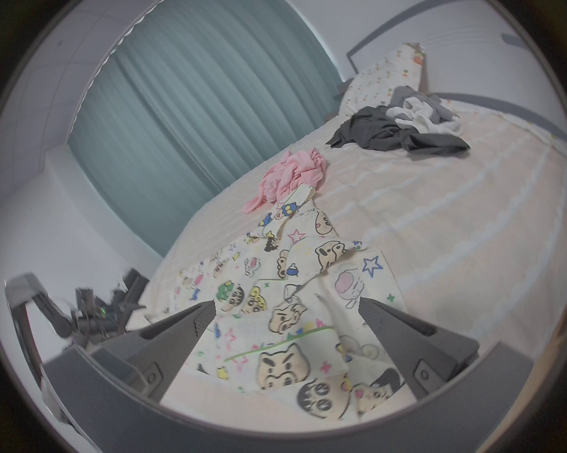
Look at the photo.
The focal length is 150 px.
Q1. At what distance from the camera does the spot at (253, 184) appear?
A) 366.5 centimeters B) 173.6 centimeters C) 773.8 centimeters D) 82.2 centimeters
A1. D)

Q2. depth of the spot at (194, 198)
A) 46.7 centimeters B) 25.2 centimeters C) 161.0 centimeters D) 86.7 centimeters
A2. C)

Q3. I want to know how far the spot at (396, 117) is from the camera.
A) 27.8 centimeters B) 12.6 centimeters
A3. A)

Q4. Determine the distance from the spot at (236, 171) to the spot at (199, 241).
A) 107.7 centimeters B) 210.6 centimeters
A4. A)

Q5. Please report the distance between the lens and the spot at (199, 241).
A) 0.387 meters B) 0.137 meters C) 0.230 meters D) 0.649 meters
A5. D)

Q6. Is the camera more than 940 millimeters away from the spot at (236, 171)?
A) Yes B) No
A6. A)

